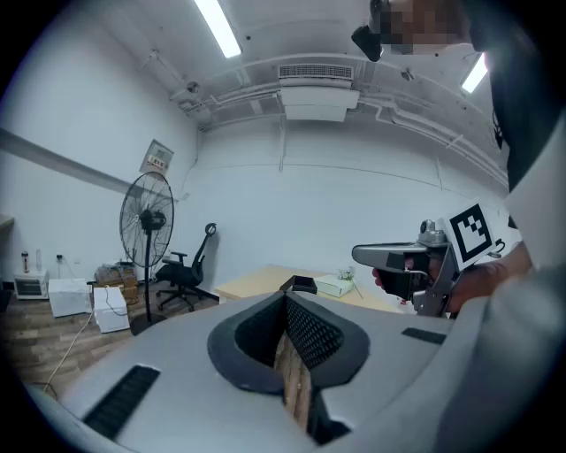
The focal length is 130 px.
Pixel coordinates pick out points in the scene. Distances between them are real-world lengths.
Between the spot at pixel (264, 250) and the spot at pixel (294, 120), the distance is 2.09 m.
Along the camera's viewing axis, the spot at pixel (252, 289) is 0.68 m out.
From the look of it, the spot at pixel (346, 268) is 1.45 m from the camera.
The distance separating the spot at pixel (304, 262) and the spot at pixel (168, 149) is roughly 2.62 m.
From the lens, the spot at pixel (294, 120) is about 1.86 m away.
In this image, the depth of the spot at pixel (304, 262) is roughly 1.55 m.
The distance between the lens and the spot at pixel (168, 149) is 1.54 m.
